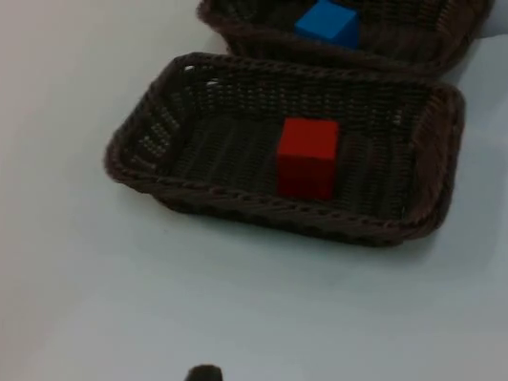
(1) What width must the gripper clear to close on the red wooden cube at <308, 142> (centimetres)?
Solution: 4.8 centimeters.
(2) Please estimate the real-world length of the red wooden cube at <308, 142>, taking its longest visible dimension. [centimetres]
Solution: 6.9 centimeters.
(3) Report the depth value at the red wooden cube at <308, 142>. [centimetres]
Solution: 49.8 centimeters.
